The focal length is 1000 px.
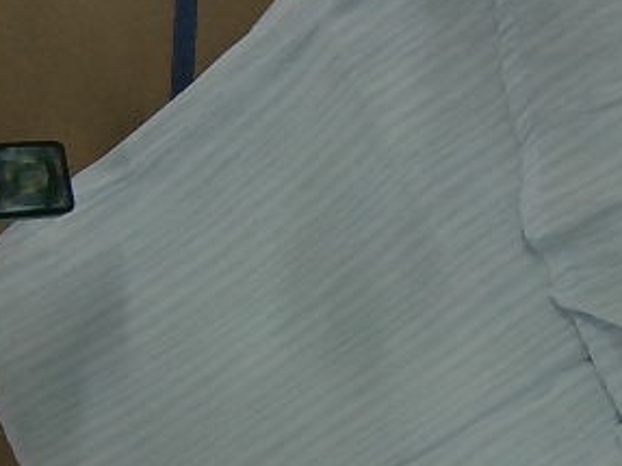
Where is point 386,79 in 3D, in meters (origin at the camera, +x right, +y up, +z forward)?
(0.024, 0.050, 0.324)

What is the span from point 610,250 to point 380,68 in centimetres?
9.8

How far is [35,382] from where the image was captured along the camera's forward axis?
1.258 feet

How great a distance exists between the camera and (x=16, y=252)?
390 millimetres

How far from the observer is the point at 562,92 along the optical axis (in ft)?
0.948

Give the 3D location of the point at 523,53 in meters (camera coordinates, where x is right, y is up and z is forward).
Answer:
(0.064, 0.055, 0.299)

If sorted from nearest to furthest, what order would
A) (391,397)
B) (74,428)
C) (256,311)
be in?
(391,397)
(256,311)
(74,428)

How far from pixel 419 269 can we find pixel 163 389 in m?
0.102

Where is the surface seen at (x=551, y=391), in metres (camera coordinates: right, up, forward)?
(0.071, -0.047, 0.291)

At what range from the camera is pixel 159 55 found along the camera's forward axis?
0.372 metres

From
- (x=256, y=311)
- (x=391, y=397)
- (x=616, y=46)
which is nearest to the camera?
(x=616, y=46)

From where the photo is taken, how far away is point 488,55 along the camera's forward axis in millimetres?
307

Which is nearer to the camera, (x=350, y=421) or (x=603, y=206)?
(x=603, y=206)

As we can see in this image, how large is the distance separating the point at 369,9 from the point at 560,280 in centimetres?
11.0

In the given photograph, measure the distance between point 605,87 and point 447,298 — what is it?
81mm

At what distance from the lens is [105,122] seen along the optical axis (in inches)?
15.04

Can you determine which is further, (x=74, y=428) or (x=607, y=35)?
(x=74, y=428)

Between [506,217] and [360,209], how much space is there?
0.049 meters

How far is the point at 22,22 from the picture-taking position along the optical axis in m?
0.405

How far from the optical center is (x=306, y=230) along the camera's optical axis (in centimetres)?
33.5

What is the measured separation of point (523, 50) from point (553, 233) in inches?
2.22

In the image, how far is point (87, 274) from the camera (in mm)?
374
